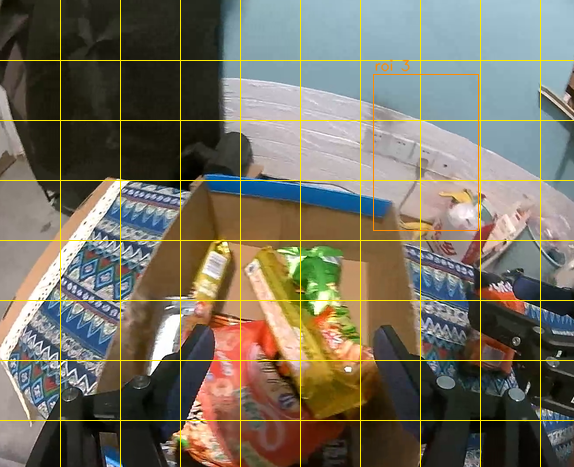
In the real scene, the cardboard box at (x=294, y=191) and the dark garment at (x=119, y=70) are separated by 0.474m, point to point.
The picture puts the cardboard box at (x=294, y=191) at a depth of 0.292m.
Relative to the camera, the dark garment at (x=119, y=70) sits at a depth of 0.401m.
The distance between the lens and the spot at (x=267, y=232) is 0.336m.
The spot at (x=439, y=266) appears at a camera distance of 0.340m.
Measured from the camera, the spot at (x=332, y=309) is 0.240m away.
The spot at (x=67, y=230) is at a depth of 0.338m.
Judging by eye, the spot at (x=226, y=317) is 0.271m from the camera.
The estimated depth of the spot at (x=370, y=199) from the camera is 0.278m.
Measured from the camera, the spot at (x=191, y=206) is 0.268m away.
